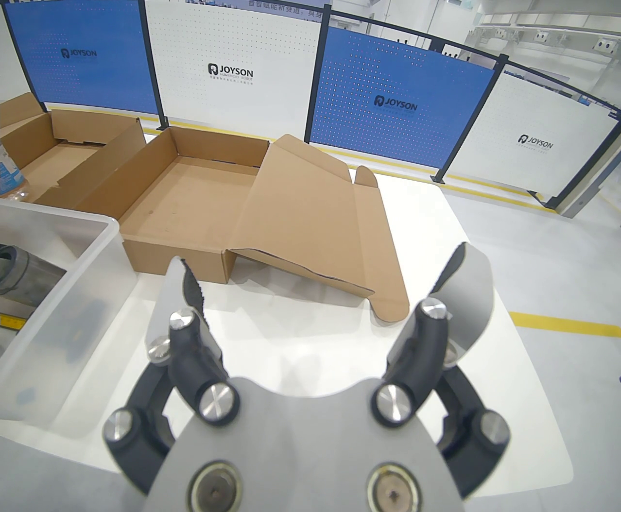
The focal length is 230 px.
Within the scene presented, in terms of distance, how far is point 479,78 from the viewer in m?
1.732

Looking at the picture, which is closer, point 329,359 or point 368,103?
point 329,359

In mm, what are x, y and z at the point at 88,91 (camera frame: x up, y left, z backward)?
(1655, 2251, -2068)

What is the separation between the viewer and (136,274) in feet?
0.995

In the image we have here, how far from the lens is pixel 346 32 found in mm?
1647

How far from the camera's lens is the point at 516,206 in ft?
7.424

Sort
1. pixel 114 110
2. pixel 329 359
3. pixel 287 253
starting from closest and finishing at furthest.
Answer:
pixel 329 359 < pixel 287 253 < pixel 114 110

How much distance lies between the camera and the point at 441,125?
2047mm

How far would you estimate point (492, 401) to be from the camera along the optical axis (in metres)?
0.267

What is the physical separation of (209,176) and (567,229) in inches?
127.80

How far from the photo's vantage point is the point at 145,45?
1.780 m

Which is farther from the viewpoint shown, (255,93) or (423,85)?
(255,93)

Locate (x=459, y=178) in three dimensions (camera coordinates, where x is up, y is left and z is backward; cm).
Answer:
(84.2, -161.6, -244.5)

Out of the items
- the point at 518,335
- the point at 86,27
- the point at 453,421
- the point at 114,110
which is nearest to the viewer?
the point at 453,421

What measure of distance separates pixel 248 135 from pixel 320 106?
789 millimetres

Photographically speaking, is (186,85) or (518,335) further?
(186,85)

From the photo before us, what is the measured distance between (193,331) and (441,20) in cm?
326.7

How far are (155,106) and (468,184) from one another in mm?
3319

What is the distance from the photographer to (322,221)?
1.264 ft

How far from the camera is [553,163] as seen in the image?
2.130m

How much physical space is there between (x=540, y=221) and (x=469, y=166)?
0.858 metres

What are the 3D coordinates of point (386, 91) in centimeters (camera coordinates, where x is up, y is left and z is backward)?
(142.3, -66.0, -190.9)

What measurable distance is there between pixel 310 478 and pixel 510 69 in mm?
2824
